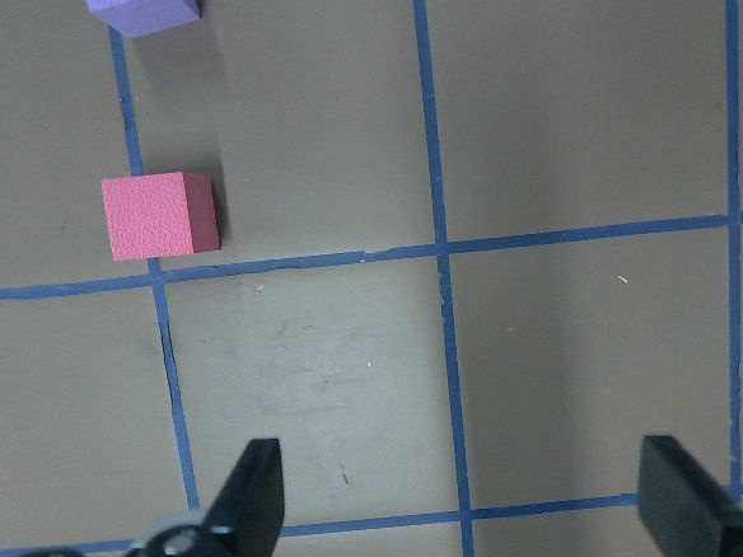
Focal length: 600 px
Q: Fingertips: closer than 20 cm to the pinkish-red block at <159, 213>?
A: No
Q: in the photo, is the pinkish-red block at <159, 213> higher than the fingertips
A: Yes
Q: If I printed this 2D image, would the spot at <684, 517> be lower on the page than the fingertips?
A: Yes
